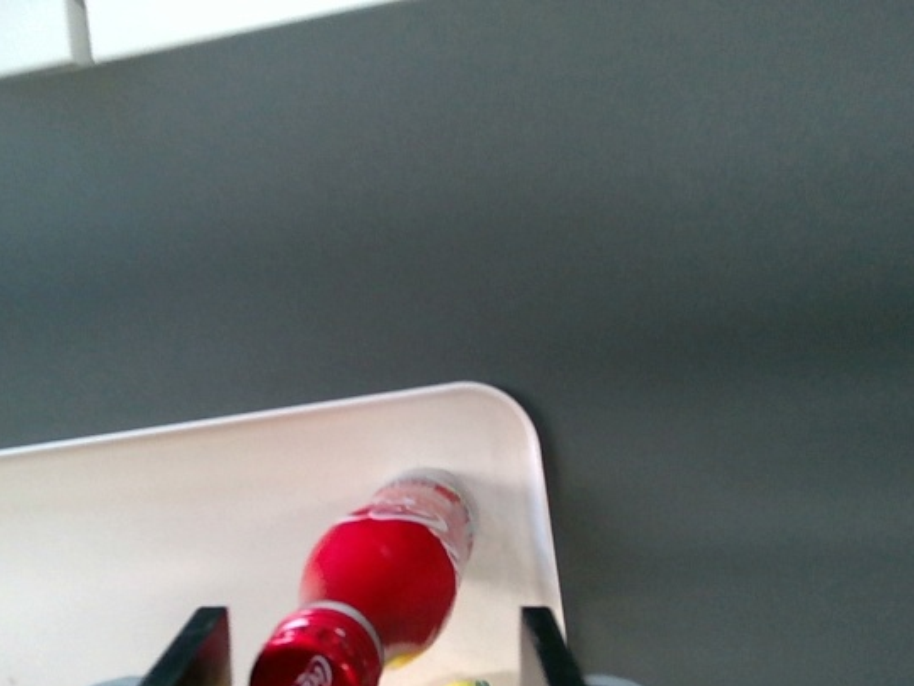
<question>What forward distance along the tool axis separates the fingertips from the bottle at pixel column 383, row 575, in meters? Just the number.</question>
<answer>0.021</answer>
